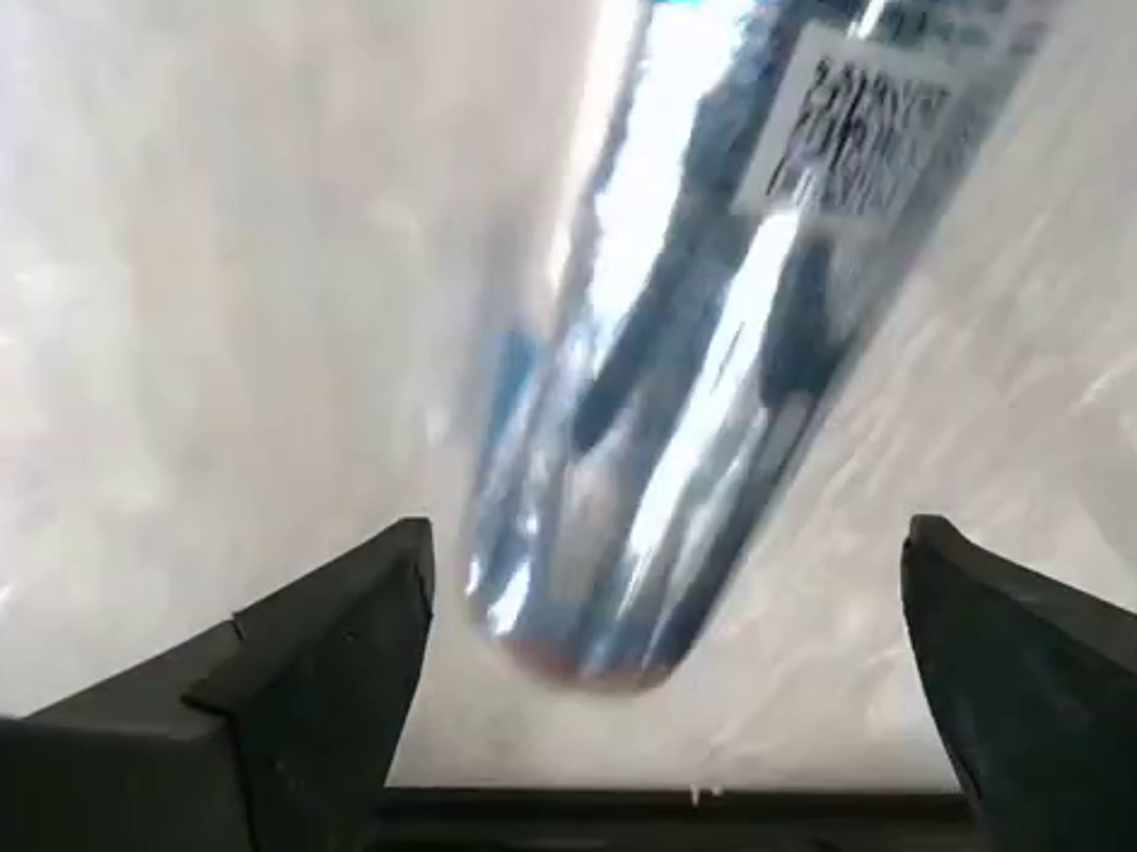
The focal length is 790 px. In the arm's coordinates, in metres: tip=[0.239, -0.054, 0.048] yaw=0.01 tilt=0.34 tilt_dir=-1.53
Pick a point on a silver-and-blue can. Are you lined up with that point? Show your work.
Silver-and-blue can: at (694, 346)
Going straight down, the gripper lands at: (646, 323)
Gap right in the image ≈ 0.010 m
Gap up in the image ≈ -0.006 m
Image right, in the arm's axes = (cos(yaw), sin(yaw)) = (cos(0.01), sin(0.01)) = (1.000, 0.010)
Image up, in the arm's axes = (-sin(yaw), cos(yaw)) = (-0.010, 1.000)
Move = gap right · image right + gap up · image up = 0.010 · (1.000, 0.010) + (-0.006) · (-0.010, 1.000) = (0.010, -0.006) m
Target = tip + move = (0.239, -0.054) + (0.010, -0.006) = (0.249, -0.060) m
Length of the move = √(0.010² + (-0.006)²) = 0.012 m
Lined up (within 0.02 m)? 0.012 < 0.02, so yes
